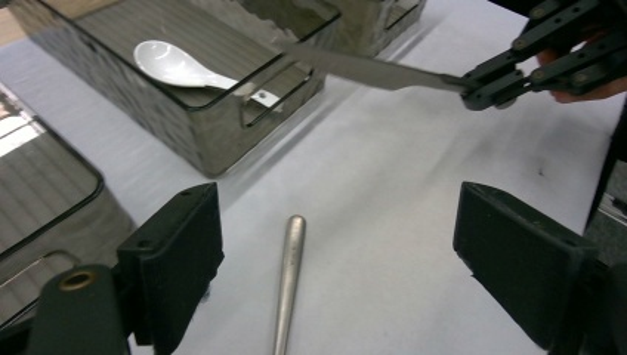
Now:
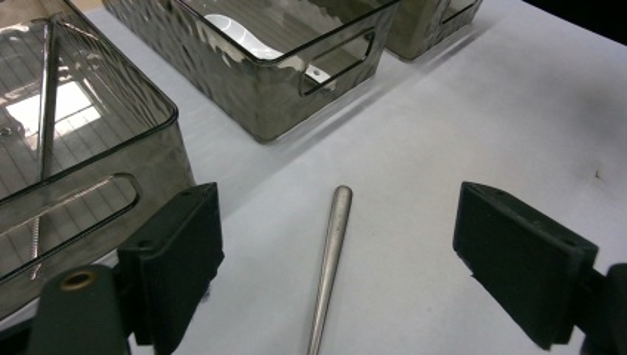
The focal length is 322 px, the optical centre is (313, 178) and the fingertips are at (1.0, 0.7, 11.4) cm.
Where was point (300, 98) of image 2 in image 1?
[244, 130]
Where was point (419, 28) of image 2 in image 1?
[363, 39]
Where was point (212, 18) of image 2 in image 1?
[146, 48]
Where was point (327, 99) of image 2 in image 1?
[276, 122]
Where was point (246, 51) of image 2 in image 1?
[175, 98]
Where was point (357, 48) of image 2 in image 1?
[303, 66]
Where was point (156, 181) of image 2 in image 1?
[92, 247]
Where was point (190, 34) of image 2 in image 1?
[119, 75]
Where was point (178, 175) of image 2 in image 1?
[117, 235]
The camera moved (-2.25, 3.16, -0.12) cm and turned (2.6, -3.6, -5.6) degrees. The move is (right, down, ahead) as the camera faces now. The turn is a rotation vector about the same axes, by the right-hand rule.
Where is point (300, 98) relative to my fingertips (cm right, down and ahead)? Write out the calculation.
Match in image 1: (244, 130)
Lens distortion: small
With the camera's turn undone = (244, 130) rotated by (-2.6, 3.6, 5.6) degrees = (269, 140)
Shift in y = 140 - 98 = 42 px
Pixels from centre = 140 - 178 = -38 px
Depth = (focal length · move down - pixels from centre · move ahead) / shift = (322 · 3.16 - (-38) · (-0.12)) / 42 = (1017.52 - 4.56) / 42 = 1012.96 / 42 = 24.1 cm
Right of the camera = (x - centre x) · depth / focal length = (300 - 313) · 24.1 / 322 = -1.0 cm
Down from the camera = (y - centre y) · depth / focal length = (98 - 178) · 24.1 / 322 = -6.0 cm
Offset = (right, down, depth) - fingertips = (-1.0, -6.0, 24.1) - (1.0, 0.7, 11.4) = (-2.0, -6.7, 12.7) cm
Between the fingers? no
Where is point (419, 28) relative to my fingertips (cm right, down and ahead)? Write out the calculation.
Match in image 1: (363, 39)
Lens distortion: small
With the camera's turn undone = (363, 39) rotated by (-2.6, 3.6, 5.6) degrees = (395, 61)
Shift in y = 61 - 28 = 33 px
Pixels from centre = 61 - 178 = -117 px
Depth = (focal length · move down - pixels from centre · move ahead) / shift = (322 · 3.16 - (-117) · (-0.12)) / 33 = (1017.52 - 14.04) / 33 = 1003.48 / 33 = 30.4 cm
Right of the camera = (x - centre x) · depth / focal length = (419 - 313) · 30.4 / 322 = 10.0 cm
Down from the camera = (y - centre y) · depth / focal length = (28 - 178) · 30.4 / 322 = -14.2 cm
Offset = (right, down, depth) - fingertips = (10.0, -14.2, 30.4) - (1.0, 0.7, 11.4) = (9.0, -14.9, 19.0) cm
Between the fingers? no
